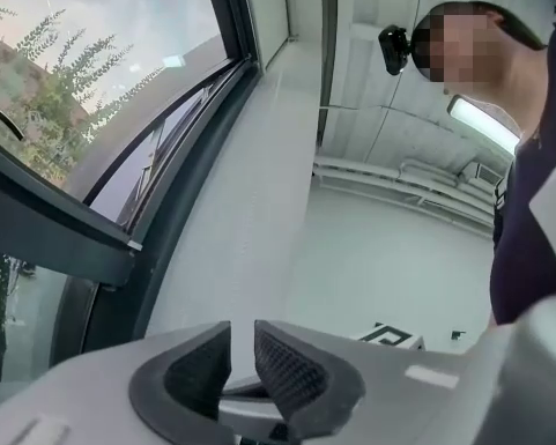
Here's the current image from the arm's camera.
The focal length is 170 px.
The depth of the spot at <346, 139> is 188.6 cm.
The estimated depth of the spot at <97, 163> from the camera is 27.4 cm.
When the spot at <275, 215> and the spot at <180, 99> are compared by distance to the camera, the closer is the spot at <275, 215>.
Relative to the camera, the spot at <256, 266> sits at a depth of 28.5 cm.
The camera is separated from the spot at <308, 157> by 38.5 cm.
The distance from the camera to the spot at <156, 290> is 25.6 cm.
